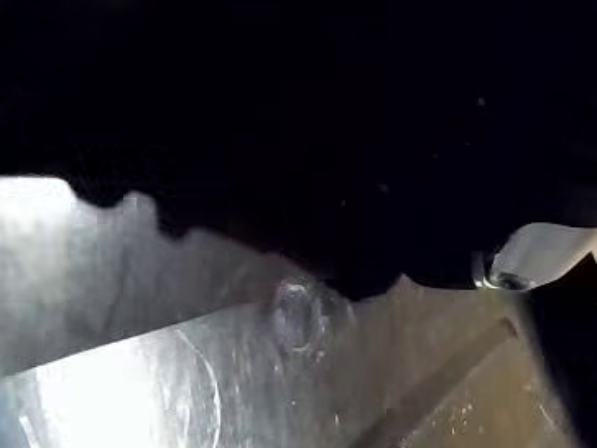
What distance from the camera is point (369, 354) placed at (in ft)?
0.345

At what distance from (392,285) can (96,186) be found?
0.065 meters

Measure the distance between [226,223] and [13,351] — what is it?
3.7cm

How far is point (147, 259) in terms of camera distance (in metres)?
0.076

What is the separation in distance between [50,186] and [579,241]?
7.7cm

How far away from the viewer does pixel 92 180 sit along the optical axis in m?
0.073

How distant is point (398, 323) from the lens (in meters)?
0.113

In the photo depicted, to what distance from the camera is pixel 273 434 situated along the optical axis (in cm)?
8.5

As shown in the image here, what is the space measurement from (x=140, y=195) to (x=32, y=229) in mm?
16

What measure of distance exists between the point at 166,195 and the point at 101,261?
15 mm

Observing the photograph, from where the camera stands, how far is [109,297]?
7.1cm

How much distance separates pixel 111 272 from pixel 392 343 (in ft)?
0.212

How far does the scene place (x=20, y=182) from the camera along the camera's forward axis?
0.220 feet

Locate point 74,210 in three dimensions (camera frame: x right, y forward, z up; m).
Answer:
(-0.031, 0.071, 0.002)

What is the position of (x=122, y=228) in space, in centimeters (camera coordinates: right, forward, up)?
(-2.6, 7.4, -0.1)

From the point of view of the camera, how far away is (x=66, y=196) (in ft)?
0.231

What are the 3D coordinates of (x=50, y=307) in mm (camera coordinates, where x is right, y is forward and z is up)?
(-33, 65, -11)

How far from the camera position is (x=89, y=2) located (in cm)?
6.5
